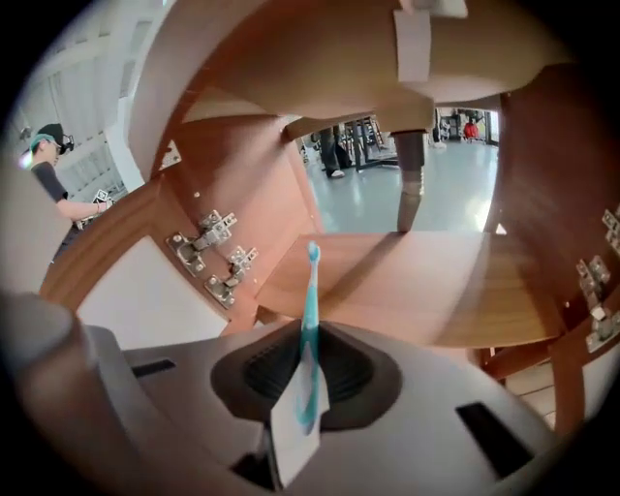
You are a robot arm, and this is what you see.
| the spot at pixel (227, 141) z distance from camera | 8.1 in |
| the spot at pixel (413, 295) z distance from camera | 7.0 in |
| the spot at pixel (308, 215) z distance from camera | 17.5 in |
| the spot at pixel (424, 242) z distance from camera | 9.3 in |
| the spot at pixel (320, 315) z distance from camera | 8.2 in |
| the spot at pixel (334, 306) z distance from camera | 8.3 in |
